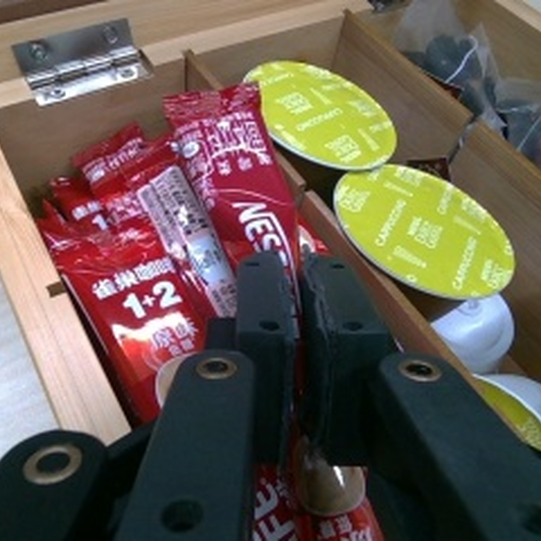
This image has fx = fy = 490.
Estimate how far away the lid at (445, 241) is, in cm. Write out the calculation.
Physical span ≈ 5.2 cm
Edge pixels: (336, 187), (511, 275)
Span in the image = sqrt((511 - 336)^2 + (275 - 187)^2) = 196 px
Distance from the camera = focal length * physical span / span in the image = 490 * 5.2 / 196 = 13.0 cm
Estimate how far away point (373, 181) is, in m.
0.143
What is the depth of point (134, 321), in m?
0.110
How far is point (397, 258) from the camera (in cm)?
12.3
